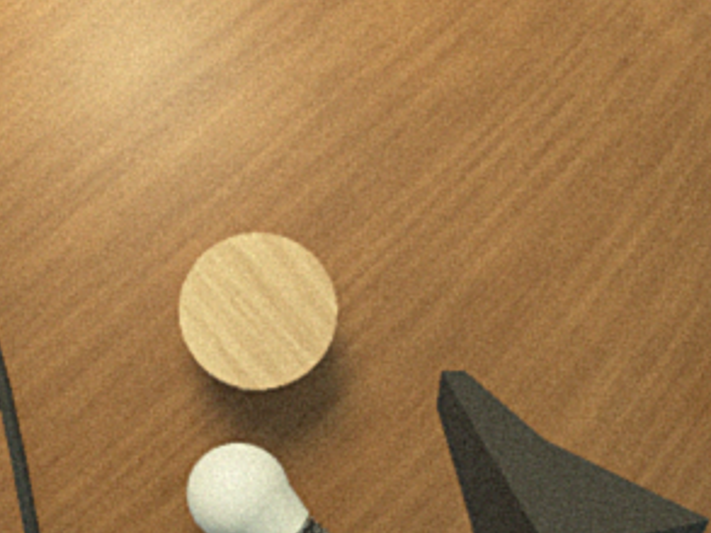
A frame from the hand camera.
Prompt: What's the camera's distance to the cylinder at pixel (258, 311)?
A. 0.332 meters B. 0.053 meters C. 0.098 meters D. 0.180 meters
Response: D

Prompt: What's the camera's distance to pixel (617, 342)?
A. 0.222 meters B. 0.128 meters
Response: A

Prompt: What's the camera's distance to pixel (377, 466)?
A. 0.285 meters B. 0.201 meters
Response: B

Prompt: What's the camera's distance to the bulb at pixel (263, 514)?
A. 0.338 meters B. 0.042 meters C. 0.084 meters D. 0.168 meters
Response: D

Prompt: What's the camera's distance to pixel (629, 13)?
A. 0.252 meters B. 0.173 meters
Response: A

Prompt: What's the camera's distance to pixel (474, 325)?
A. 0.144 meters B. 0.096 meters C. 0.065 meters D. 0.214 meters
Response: D

